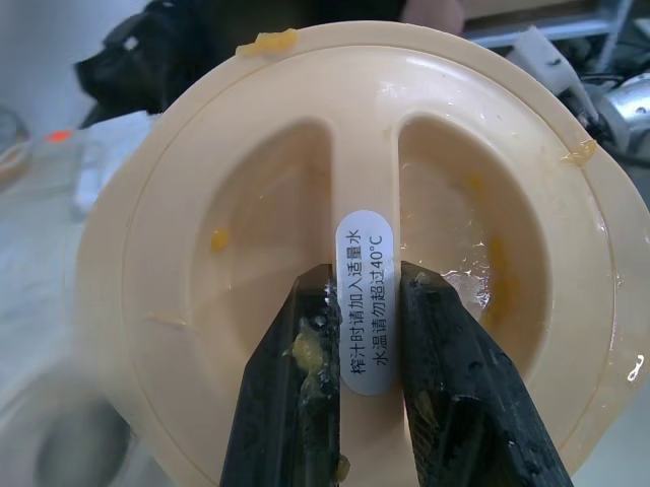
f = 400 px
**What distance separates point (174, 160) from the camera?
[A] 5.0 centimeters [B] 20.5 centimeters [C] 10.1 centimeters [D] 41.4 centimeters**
C

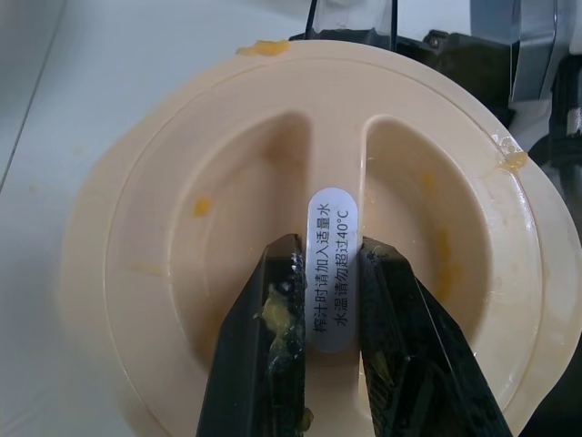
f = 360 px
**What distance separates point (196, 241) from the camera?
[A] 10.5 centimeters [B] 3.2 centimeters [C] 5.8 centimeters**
A

